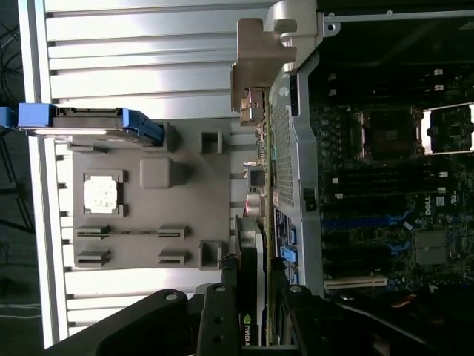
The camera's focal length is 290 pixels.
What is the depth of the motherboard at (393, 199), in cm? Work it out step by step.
Actual size ≈ 30.1 cm
Edges: (391, 70), (395, 291)
Size in the image = √((395 - 391)² + (291 - 70)²) = 221 px
Depth = focal length · actual size / size in the image = 290 · 30.1 / 221 = 39.5 cm
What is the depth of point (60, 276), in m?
0.416
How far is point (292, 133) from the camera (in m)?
0.260
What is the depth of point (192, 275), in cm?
41.7
